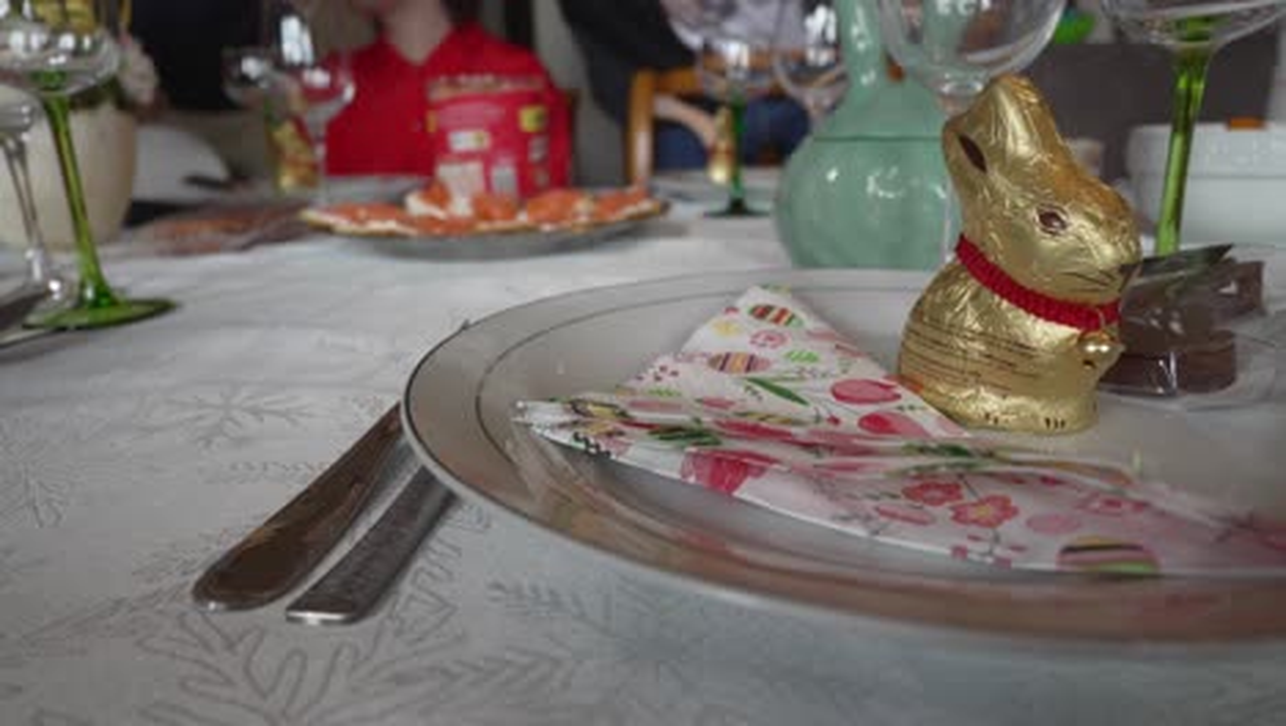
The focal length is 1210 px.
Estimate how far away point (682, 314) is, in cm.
52.8
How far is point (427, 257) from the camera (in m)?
0.794
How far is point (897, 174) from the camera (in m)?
0.633
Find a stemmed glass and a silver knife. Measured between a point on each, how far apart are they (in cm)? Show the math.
Stemmed glass: pixel (735, 92), depth: about 107.4 cm
Silver knife: pixel (300, 529), depth: about 38.4 cm
Gap in the image plane: about 35.1 cm
Depth gap = 107.4 - 38.4 = 69.0 cm
Distance = sqrt(gap in the image plane^2 + depth gap^2) = sqrt(35.1^2 + 69.0^2) = 77.4 cm
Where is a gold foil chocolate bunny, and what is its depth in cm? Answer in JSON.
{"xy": [1020, 276], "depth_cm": 43.0}
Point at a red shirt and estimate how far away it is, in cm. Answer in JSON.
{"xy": [408, 103], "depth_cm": 195.1}
